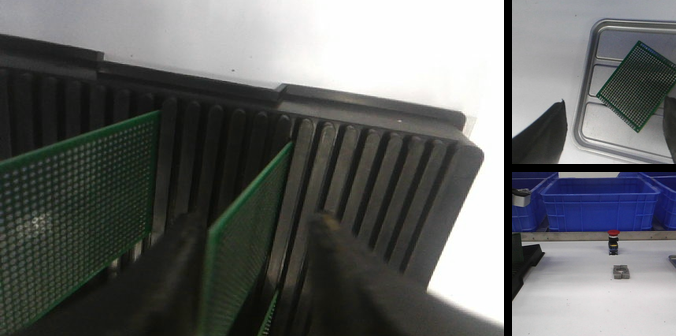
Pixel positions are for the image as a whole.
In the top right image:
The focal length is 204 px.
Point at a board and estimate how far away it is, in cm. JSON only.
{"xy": [640, 85], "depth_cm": 22.2}
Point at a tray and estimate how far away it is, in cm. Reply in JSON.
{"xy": [603, 30], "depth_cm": 25.1}
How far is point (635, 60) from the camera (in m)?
0.231
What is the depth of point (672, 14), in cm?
23.7
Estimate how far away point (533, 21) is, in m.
0.285
